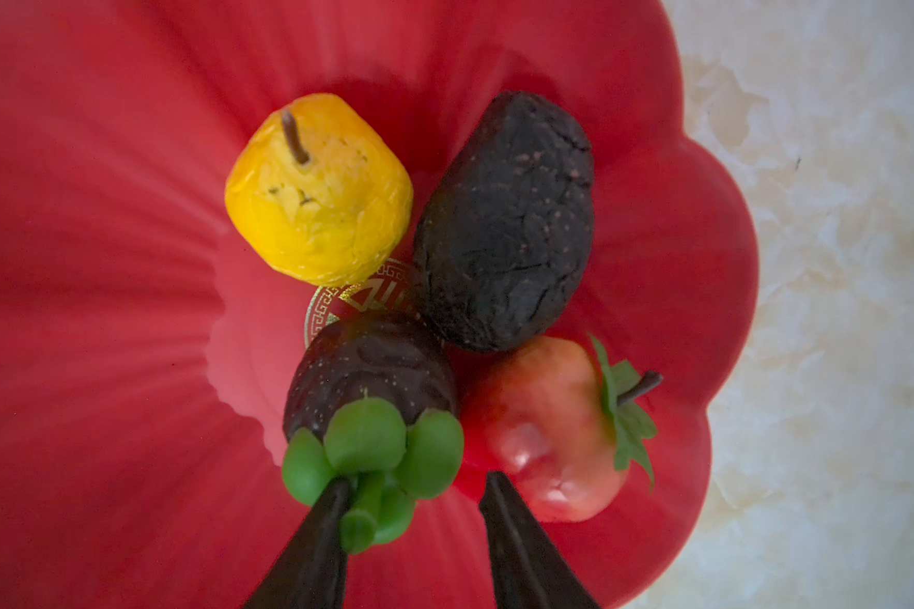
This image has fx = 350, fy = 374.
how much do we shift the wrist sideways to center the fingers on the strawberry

Right 3.9 cm

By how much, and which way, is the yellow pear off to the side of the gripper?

Left 2.5 cm

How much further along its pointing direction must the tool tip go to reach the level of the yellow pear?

Roughly 2.2 cm

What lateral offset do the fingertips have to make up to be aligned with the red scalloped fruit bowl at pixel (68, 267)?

Left 10.3 cm

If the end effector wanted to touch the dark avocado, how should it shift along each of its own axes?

Right 2.4 cm; up 6.2 cm; forward 3.4 cm

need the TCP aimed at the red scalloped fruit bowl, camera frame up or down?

Up

